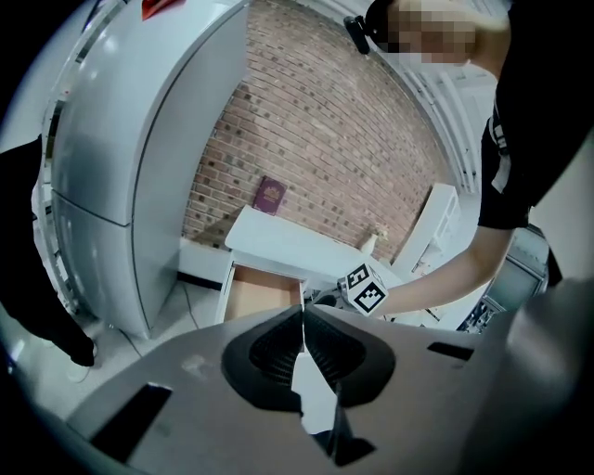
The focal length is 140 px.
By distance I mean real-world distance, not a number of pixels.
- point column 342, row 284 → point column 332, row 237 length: 89.3 centimeters
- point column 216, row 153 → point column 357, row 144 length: 98.6 centimeters
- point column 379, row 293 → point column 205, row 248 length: 104.5 centimeters
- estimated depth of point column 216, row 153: 69.8 centimeters
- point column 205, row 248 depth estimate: 88.4 centimeters
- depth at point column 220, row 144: 68.3 centimeters
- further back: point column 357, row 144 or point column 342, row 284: Point column 357, row 144
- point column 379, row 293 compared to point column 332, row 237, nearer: Point column 379, row 293
